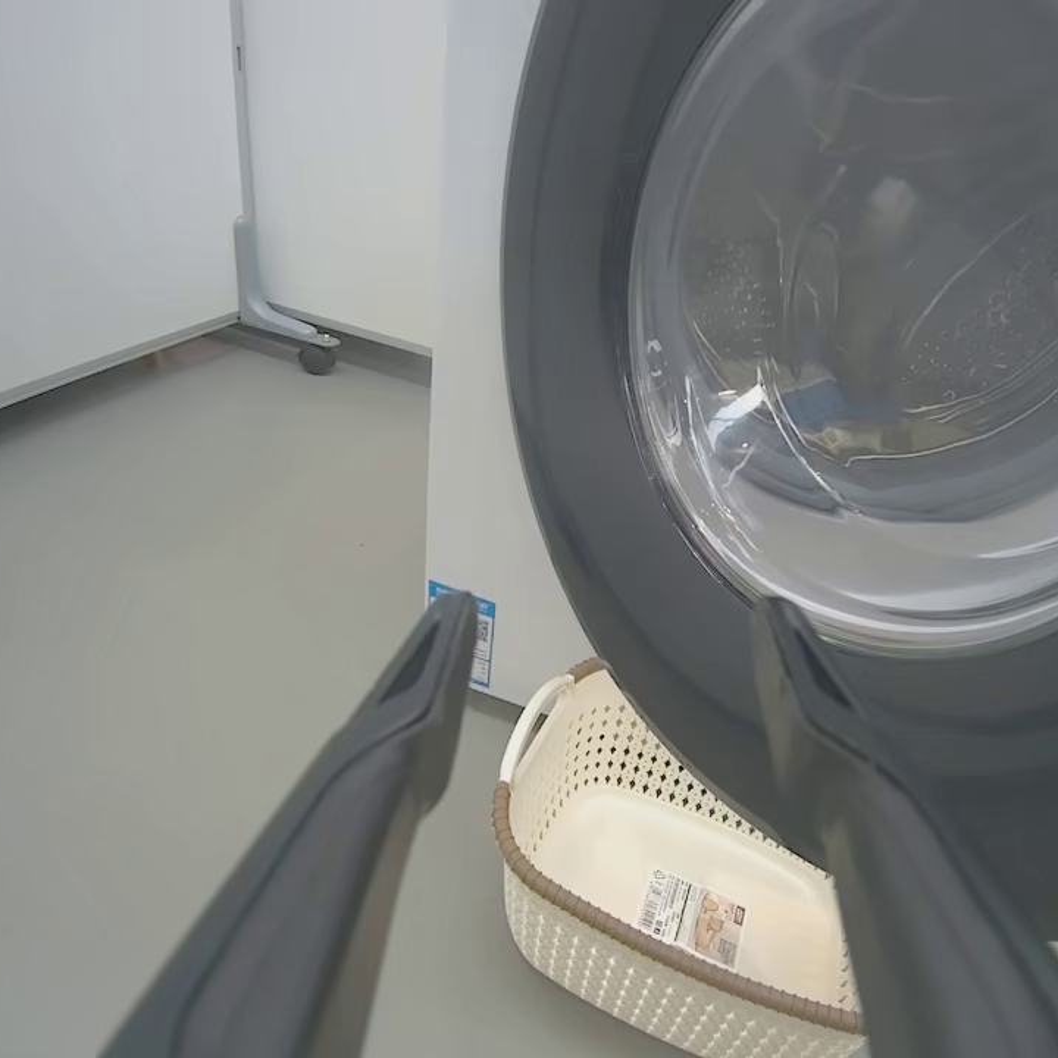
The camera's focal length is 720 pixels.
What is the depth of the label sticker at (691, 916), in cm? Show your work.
Real size ≈ 7.8 cm
Opposite edges: (644, 897), (740, 937)
Apparent size = sqrt((740 - 644)^2 + (937 - 897)^2) = 104 px
Distance from the camera = focal length * real size / apparent size = 720 * 7.8 / 104 = 54.0 cm
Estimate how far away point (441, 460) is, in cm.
56.4
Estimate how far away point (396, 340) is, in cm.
122.8
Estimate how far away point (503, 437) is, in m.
0.530
